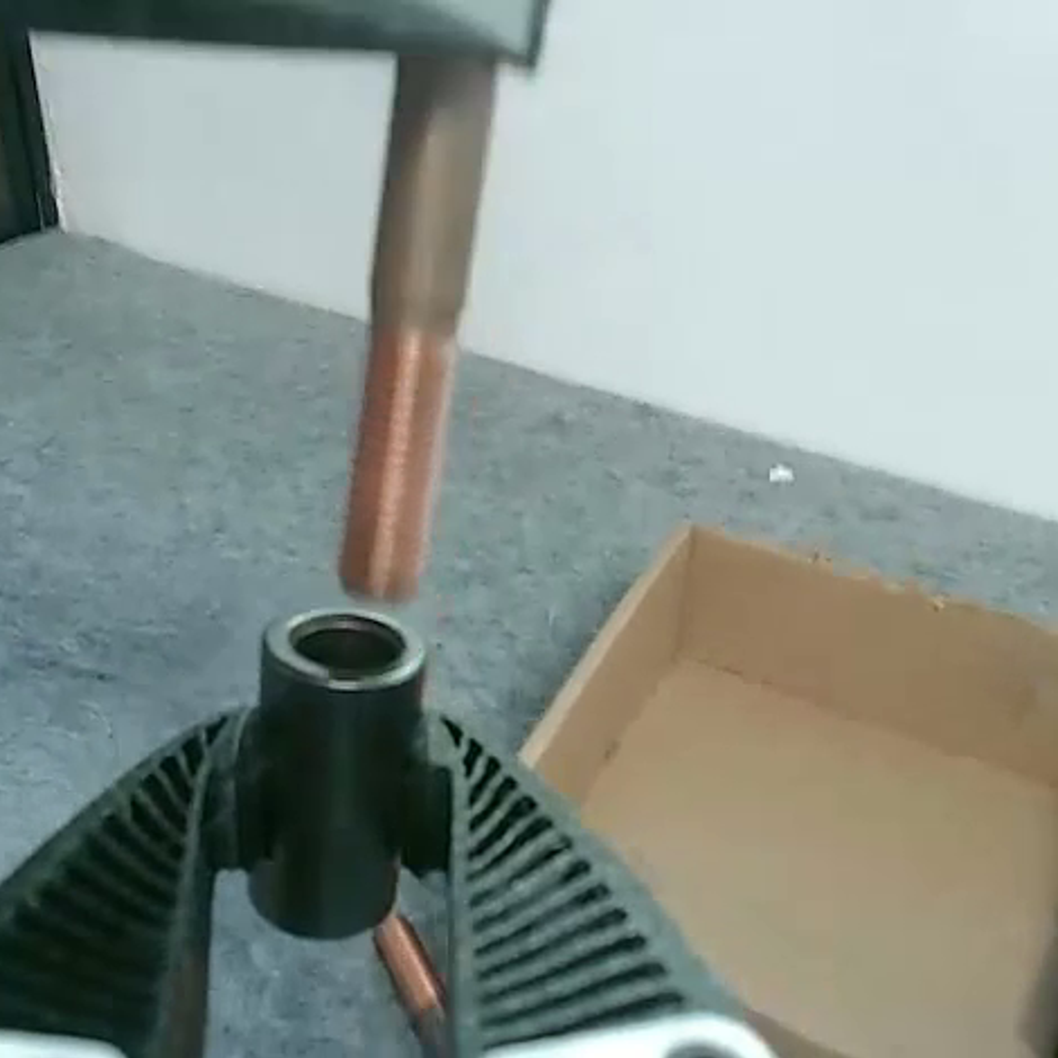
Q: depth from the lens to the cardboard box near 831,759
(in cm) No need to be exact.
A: 30 cm
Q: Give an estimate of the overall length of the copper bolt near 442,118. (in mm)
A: 54 mm
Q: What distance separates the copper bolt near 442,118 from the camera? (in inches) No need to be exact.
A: 4 in
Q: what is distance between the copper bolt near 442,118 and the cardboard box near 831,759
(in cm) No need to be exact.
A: 26 cm
